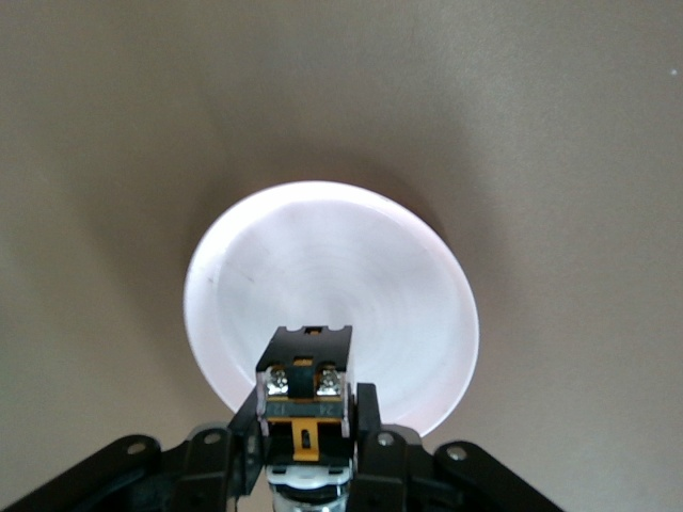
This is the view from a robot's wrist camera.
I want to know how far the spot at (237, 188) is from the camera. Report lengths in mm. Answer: 257 millimeters
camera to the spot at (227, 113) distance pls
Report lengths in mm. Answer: 245 millimeters
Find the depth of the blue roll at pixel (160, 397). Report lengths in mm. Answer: I can't tell, because I don't see any blue roll.
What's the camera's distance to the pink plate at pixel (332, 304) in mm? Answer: 264 millimeters
